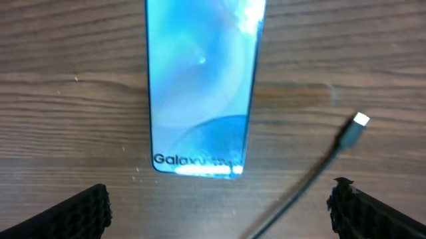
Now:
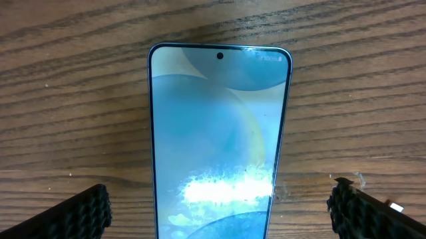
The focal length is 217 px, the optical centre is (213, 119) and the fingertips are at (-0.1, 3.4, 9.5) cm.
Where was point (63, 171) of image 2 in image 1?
[70, 75]
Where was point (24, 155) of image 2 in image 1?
[37, 58]
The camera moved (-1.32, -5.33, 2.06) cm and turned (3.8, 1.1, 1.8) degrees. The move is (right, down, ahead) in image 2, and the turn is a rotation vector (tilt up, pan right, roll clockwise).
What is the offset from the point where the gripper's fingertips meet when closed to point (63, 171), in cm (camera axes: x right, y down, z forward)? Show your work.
Same point in image 1: (70, 75)
Lens distortion: small
Corrected for the turn = (70, 75) rotated by (-3.8, -1.1, -1.8) degrees = (64, 94)
Shift in y = 94 - 171 = -77 px
Pixels from centre = 94 - 119 = -25 px
Depth = (focal length * move down - pixels from centre * move ahead) / shift = (217 * (-5.33) - (-25) * 2.06) / (-77) = (-1156.61 - (-51.5)) / (-77) = -1105.11 / (-77) = 14.4 cm
Right of the camera ≈ -10.1 cm
Down from the camera ≈ 3.5 cm
From the fingertips = (right, down, depth) - fingertips = (-10.1, 3.5, 14.4) - (-0.1, 3.4, 9.5) = (-10.0, 0.1, 4.9) cm
Would closing now pinch that exact spot? no
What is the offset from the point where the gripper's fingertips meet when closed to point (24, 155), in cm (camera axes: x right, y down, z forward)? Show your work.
Same point in image 1: (37, 58)
Lens distortion: small
Corrected for the turn = (37, 58) rotated by (-3.8, -1.1, -1.8) degrees = (31, 78)
Shift in y = 78 - 155 = -77 px
Pixels from centre = 78 - 119 = -41 px
Depth = (focal length * move down - pixels from centre * move ahead) / shift = (217 * (-5.33) - (-41) * 2.06) / (-77) = (-1156.61 - (-84.46)) / (-77) = -1072.15 / (-77) = 13.9 cm
Right of the camera ≈ -12.3 cm
Down from the camera ≈ 2.3 cm
From the fingertips = (right, down, depth) - fingertips = (-12.3, 2.3, 13.9) - (-0.1, 3.4, 9.5) = (-12.2, -1.1, 4.4) cm
Would closing now pinch that exact spot? no
